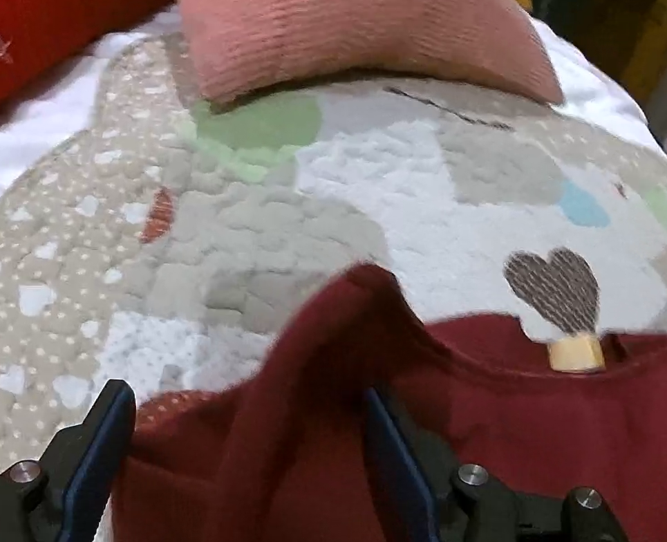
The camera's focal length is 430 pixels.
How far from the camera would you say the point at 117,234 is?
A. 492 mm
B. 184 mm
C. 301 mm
B
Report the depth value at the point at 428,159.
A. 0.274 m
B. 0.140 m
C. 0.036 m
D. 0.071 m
A
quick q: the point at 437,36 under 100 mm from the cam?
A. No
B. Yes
A
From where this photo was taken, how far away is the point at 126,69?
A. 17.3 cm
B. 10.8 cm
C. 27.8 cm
C
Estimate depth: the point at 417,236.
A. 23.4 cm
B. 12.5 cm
A
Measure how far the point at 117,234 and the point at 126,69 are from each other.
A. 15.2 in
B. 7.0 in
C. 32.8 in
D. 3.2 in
B
